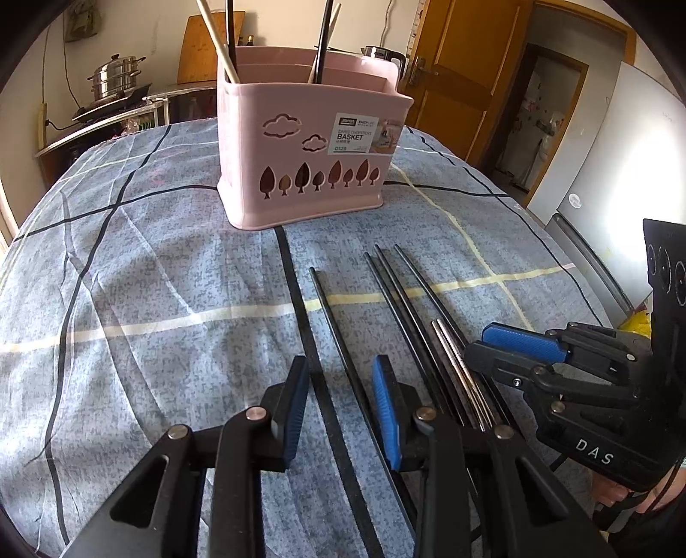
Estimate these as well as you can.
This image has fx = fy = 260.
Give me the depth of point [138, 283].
Roughly 13 centimetres
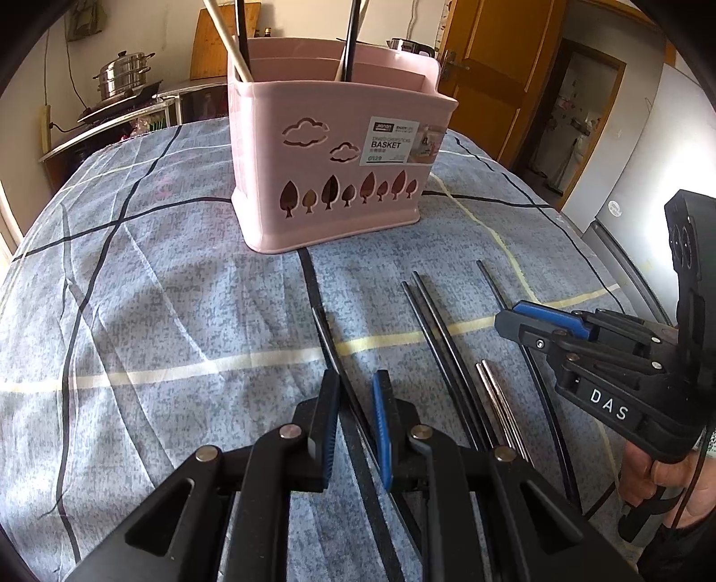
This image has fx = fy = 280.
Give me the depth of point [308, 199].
Roughly 16 centimetres
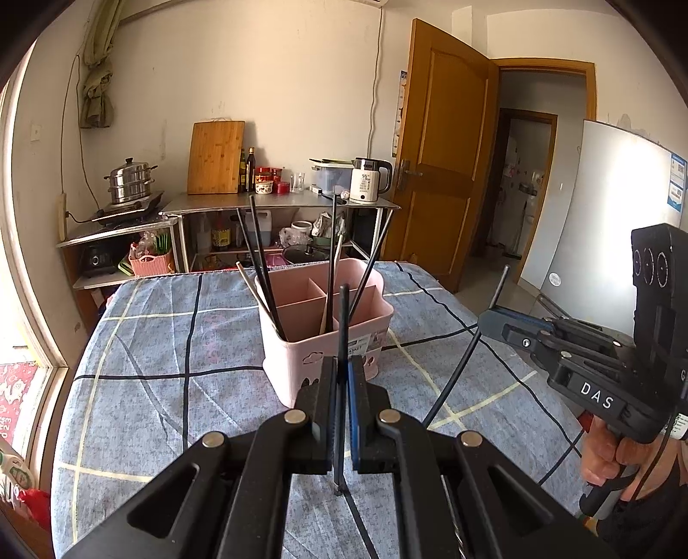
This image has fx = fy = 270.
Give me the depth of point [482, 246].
Roughly 307 centimetres
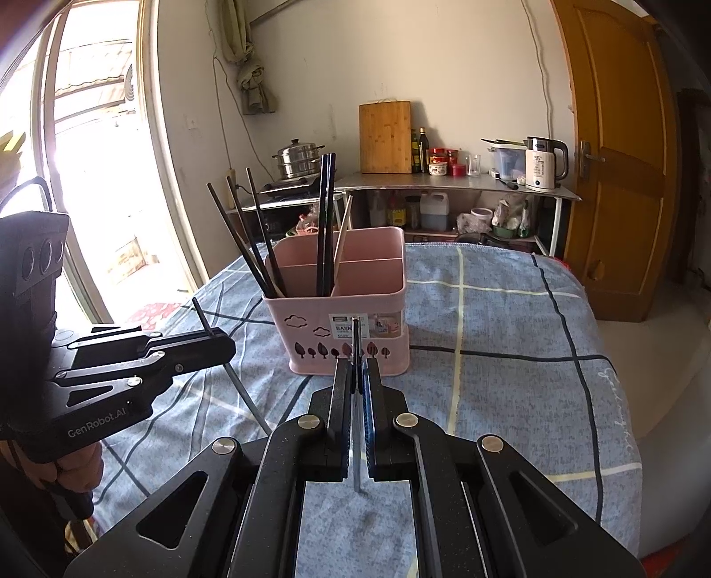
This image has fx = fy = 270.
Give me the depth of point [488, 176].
Roughly 119 centimetres
